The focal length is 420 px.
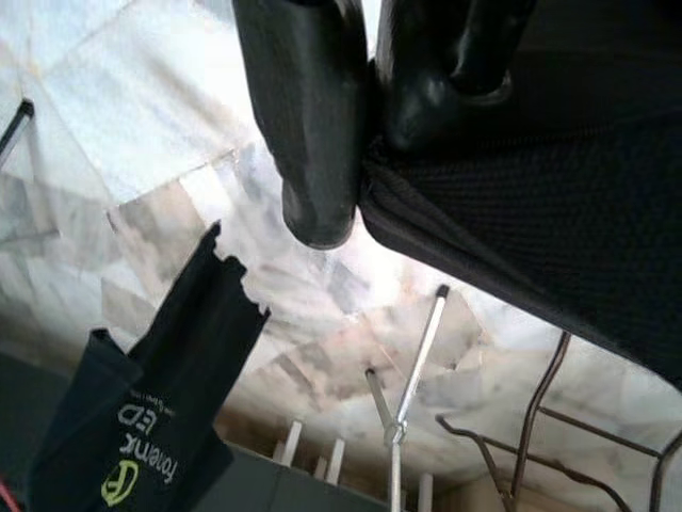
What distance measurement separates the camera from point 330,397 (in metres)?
1.567

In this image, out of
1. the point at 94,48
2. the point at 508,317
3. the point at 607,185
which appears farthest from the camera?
the point at 508,317

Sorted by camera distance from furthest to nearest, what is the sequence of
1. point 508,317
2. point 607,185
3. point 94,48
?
point 508,317 > point 94,48 > point 607,185

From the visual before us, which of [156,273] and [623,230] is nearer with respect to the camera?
[623,230]

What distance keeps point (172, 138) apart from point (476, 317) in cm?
86.0

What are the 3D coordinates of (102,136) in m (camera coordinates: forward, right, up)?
(0.985, -0.556, 0.296)

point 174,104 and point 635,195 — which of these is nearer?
point 635,195

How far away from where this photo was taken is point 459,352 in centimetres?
121.6

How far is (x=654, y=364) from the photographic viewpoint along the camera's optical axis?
0.321 ft

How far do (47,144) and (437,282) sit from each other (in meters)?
1.027

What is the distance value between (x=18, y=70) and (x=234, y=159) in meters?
0.509

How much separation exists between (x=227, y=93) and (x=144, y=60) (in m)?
0.177

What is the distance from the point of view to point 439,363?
1.272 metres

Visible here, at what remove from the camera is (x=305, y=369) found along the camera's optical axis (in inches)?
58.06

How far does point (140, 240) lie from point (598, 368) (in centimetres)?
131.0

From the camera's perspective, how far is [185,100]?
87.6 cm

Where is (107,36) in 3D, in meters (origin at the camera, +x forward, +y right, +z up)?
(0.826, -0.458, 0.443)

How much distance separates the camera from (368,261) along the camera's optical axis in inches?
41.76

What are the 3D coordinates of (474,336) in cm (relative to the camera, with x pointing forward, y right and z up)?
(115.5, 36.7, -20.2)

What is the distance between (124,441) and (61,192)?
78.3 cm

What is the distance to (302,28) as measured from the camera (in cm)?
8.3

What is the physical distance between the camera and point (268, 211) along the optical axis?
1.022 meters

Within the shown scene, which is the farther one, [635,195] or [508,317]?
[508,317]
